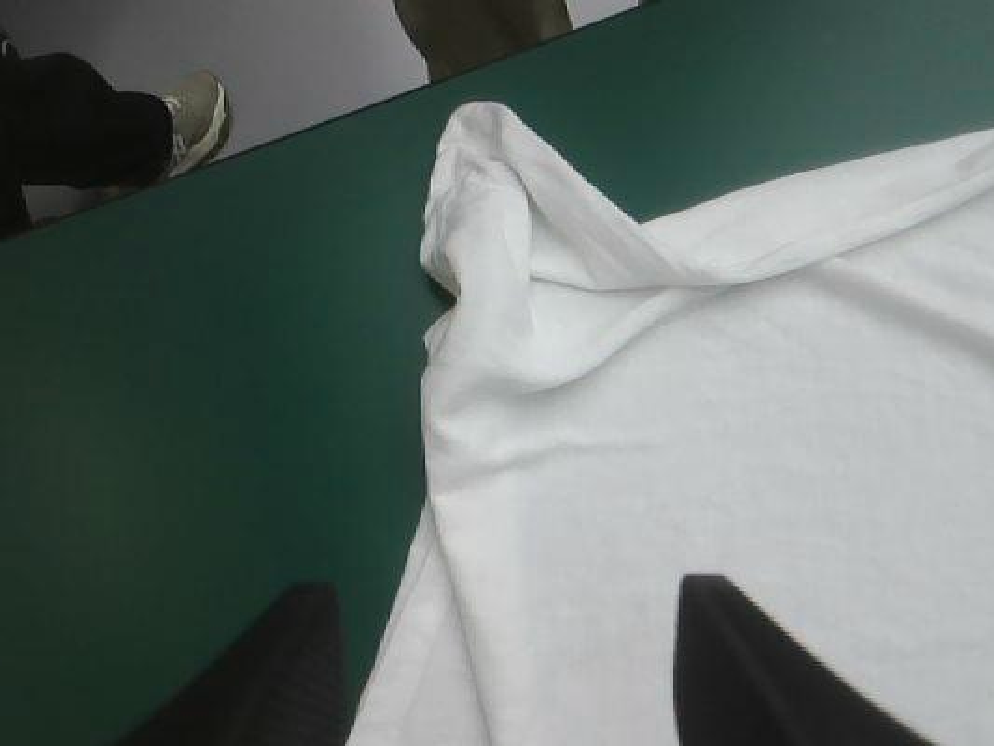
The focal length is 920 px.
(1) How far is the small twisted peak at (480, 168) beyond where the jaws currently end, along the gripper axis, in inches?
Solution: 15.3 in.
